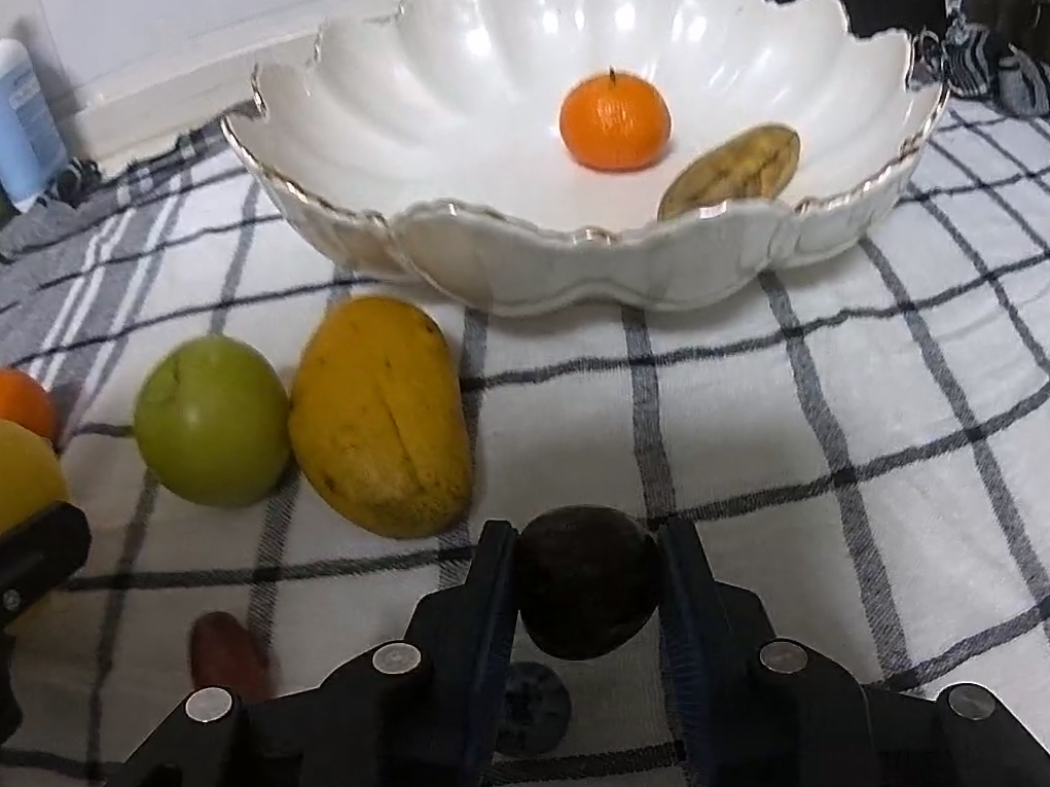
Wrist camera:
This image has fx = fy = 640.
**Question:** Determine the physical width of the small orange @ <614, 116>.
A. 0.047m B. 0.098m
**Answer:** A. 0.047m

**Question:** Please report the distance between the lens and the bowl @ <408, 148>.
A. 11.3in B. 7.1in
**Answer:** A. 11.3in

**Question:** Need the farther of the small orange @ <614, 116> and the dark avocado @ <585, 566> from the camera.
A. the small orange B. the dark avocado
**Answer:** A. the small orange

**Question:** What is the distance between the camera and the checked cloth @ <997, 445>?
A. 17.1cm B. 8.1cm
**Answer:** A. 17.1cm

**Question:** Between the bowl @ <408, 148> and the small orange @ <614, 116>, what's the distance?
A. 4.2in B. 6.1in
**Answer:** A. 4.2in

